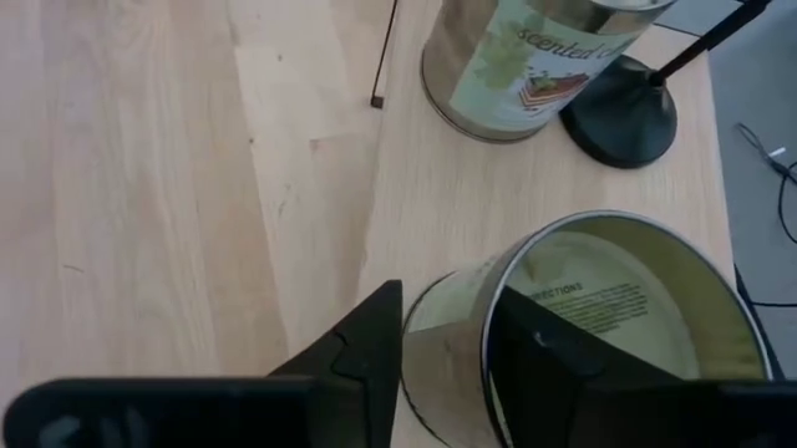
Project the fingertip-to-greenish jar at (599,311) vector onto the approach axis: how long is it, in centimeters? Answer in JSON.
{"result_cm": 2.2}
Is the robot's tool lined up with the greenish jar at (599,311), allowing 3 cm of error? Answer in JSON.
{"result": false}
